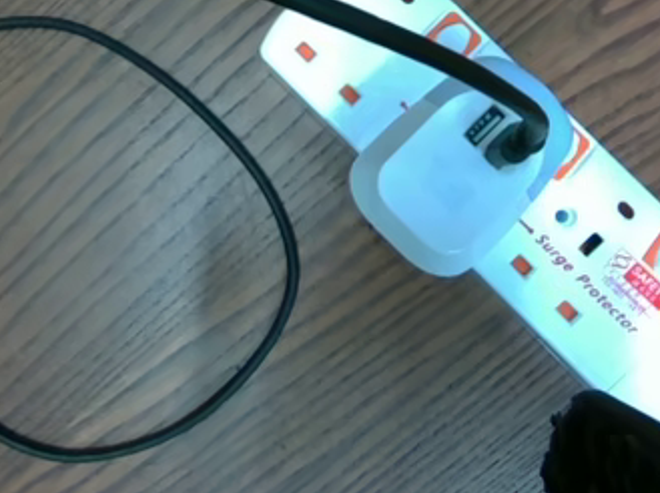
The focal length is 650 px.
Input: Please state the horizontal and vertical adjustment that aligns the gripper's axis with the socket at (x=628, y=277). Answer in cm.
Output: You'd move 13.3 centimetres to the right and 5.4 centimetres down.
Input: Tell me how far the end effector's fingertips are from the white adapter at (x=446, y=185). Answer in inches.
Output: Close to 5.0 inches.
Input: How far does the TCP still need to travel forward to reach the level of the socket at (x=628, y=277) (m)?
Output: It's 0.123 metres.
